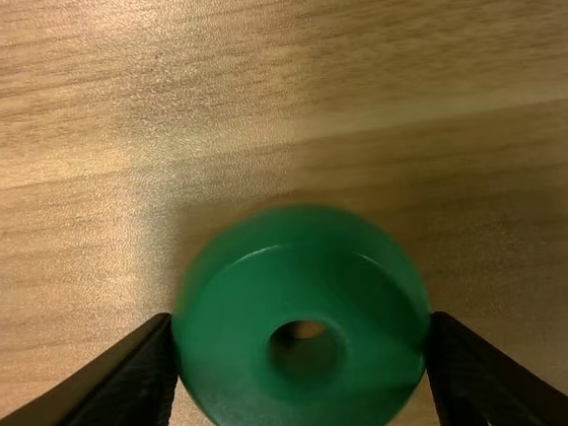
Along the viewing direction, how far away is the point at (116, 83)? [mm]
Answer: Approx. 88 millimeters.
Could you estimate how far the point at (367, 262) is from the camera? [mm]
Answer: Approx. 75 millimeters.
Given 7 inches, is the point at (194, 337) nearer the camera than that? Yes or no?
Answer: Yes.
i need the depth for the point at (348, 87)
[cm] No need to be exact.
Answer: Approx. 9 centimeters.
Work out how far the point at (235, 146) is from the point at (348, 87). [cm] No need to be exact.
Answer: Approx. 3 centimeters.
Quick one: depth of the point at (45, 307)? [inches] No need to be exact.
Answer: Approx. 4 inches.
